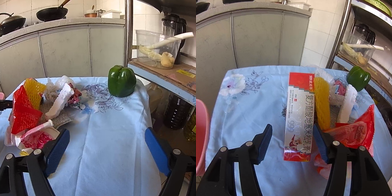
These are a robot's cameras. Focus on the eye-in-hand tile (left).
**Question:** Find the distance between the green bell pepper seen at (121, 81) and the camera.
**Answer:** I'd say 11.1 in.

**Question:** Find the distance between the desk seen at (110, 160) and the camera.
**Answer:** I'd say 6.5 in.

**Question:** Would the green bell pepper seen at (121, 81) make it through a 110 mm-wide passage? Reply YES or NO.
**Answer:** YES.

